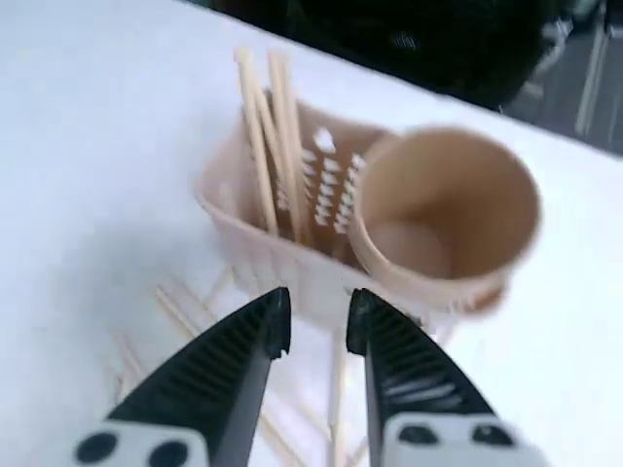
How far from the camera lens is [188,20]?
435 mm

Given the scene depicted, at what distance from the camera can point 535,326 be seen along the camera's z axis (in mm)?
334

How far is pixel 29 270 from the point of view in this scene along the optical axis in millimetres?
344

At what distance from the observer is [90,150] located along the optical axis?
383mm

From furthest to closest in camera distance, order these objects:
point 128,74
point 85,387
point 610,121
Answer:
point 610,121, point 128,74, point 85,387

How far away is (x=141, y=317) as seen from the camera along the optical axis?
330 millimetres

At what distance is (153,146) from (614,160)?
1.311ft

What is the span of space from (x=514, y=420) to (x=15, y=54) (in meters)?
0.530

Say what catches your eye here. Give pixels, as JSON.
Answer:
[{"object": "basket", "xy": [258, 244]}, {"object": "tan paper cup", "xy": [443, 219]}, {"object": "upright chopsticks", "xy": [274, 136]}]

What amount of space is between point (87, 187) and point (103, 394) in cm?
16.6

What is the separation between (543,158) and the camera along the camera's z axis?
0.382 meters

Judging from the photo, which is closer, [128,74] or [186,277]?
[186,277]

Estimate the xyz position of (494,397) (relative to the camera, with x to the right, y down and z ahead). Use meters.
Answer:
(0.134, 0.122, 0.317)

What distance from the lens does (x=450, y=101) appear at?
40.2 centimetres

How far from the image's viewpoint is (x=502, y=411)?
31.4 centimetres

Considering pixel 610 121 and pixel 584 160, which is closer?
pixel 584 160

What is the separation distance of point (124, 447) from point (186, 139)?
34.3cm

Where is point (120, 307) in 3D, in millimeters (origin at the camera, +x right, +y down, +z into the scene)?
(-139, 61, 333)
